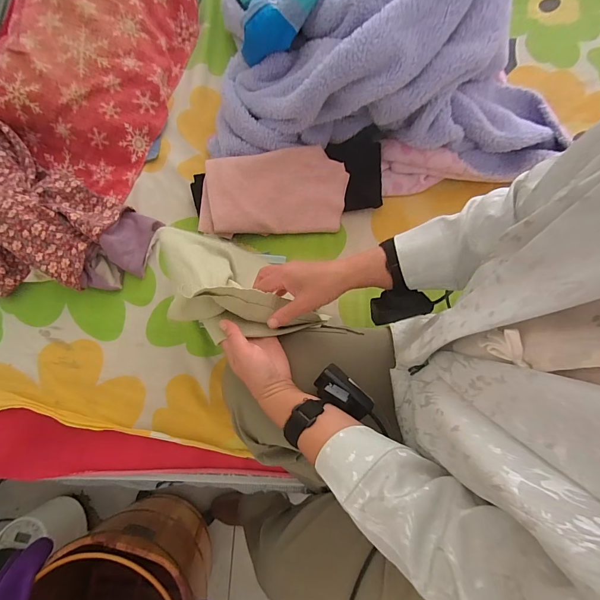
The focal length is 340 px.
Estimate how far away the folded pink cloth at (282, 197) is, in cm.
63.2
